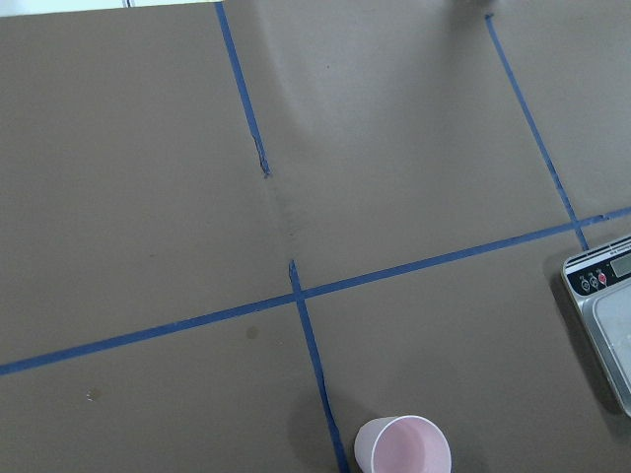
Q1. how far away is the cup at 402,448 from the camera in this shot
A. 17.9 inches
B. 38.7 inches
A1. A

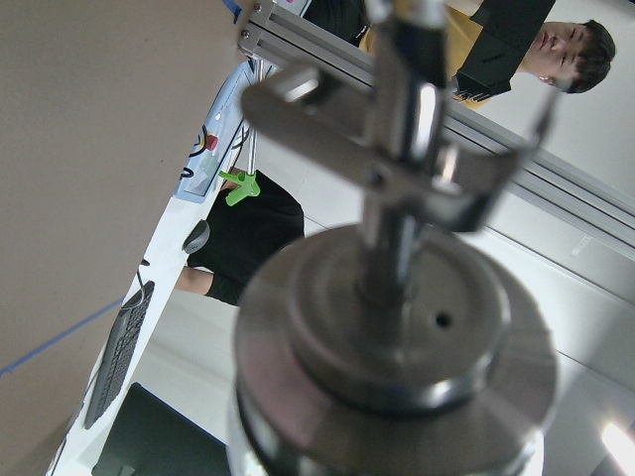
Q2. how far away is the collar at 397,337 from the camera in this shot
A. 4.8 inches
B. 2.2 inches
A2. A

